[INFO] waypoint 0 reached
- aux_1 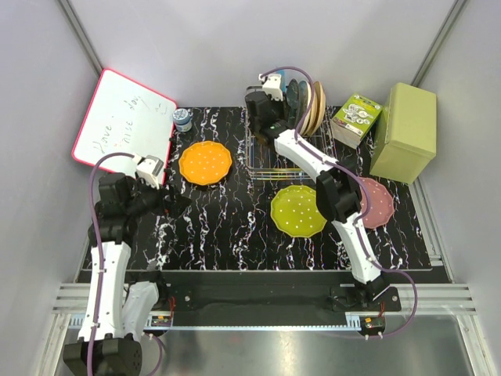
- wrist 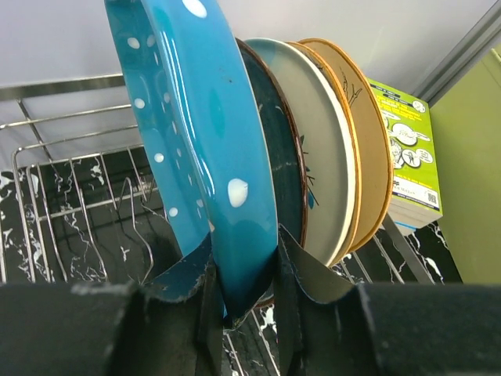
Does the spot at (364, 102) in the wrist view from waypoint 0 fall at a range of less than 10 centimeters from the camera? no
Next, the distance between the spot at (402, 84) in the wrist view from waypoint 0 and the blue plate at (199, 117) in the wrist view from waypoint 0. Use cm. ~56.7 centimeters
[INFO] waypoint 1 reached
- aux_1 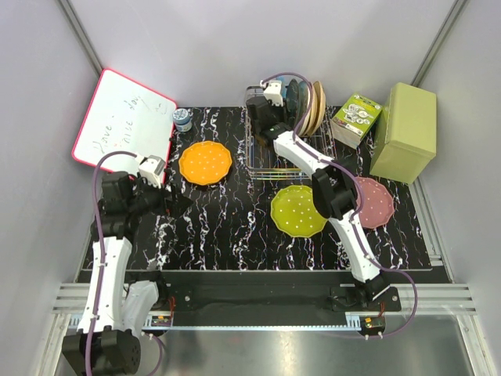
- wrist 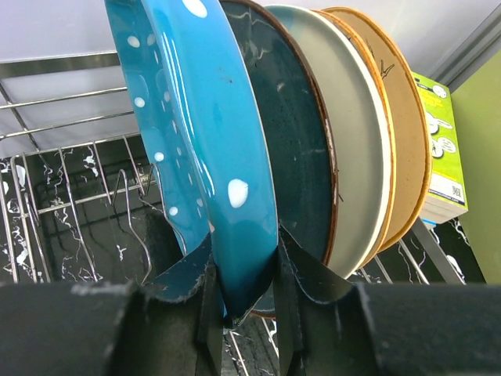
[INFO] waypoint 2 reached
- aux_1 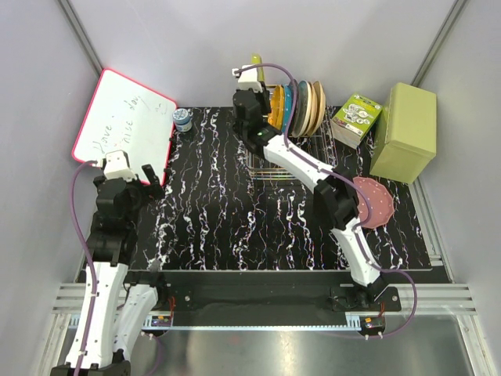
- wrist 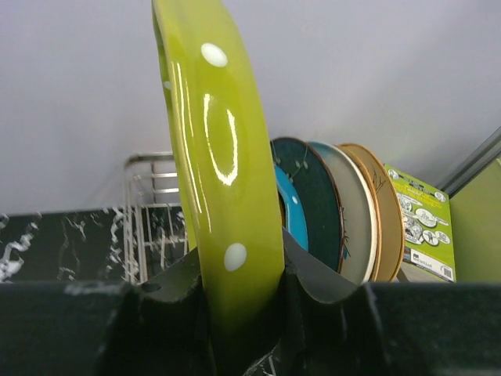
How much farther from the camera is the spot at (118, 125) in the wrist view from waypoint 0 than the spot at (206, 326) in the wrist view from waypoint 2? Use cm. 24.5 centimeters
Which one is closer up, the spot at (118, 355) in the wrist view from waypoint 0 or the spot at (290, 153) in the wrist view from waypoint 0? the spot at (118, 355) in the wrist view from waypoint 0
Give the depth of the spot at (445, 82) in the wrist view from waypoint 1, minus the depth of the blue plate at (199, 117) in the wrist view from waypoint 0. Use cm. 45.2 centimeters
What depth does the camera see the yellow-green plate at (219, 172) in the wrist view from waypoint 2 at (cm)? ~7.6 centimeters
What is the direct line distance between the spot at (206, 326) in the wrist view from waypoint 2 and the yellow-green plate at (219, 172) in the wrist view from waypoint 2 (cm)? ~4.4 centimeters
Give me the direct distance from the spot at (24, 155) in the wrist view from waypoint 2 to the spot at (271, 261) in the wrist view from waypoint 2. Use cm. ~37.5 centimeters
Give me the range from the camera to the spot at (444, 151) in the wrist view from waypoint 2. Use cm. ~58.0 centimeters
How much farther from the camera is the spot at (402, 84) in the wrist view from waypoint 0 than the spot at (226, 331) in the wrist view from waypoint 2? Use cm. 46.0 centimeters
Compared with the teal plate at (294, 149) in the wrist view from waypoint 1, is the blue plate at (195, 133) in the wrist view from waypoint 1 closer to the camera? yes
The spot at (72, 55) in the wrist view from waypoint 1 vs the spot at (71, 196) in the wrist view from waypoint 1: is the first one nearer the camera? yes
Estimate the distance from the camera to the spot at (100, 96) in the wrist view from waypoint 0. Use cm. ~29.3 centimeters
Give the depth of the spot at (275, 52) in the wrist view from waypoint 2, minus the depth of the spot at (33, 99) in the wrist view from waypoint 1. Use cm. 7.0 centimeters
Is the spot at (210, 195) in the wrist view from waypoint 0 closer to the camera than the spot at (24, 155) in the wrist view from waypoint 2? yes
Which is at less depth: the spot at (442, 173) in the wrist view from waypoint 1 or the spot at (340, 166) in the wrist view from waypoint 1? the spot at (340, 166) in the wrist view from waypoint 1
